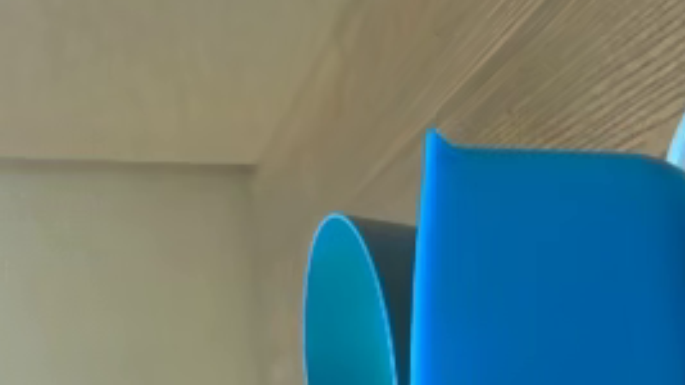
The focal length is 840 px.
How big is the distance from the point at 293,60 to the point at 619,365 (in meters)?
0.780

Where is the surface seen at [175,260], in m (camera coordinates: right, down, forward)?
(-0.221, 0.093, 1.150)

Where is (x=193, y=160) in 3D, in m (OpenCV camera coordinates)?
(-0.190, -0.040, 1.116)

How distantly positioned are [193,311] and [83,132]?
294 mm

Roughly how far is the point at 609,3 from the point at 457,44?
0.166 m

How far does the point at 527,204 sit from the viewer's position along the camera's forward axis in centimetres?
11.0

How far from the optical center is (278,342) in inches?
42.05

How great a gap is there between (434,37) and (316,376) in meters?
0.237

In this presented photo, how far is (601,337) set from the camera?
0.324 feet

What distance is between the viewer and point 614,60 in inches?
14.18

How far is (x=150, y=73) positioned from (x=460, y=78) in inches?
16.95

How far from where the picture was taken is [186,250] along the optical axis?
45.57 inches

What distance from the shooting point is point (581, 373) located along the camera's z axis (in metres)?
0.097

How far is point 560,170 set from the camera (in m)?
0.117

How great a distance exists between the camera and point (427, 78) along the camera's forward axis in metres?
0.573

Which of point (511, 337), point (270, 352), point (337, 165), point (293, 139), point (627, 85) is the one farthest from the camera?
point (270, 352)

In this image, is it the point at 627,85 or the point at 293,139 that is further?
the point at 293,139

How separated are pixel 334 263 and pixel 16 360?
736 millimetres

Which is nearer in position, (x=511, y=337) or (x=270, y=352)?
(x=511, y=337)

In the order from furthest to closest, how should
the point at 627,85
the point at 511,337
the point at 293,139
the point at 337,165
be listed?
the point at 293,139 > the point at 337,165 > the point at 627,85 > the point at 511,337

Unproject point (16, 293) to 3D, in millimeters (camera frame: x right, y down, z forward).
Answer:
(-403, 128, 1078)

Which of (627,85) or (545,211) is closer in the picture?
(545,211)

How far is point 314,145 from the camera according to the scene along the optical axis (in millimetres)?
873
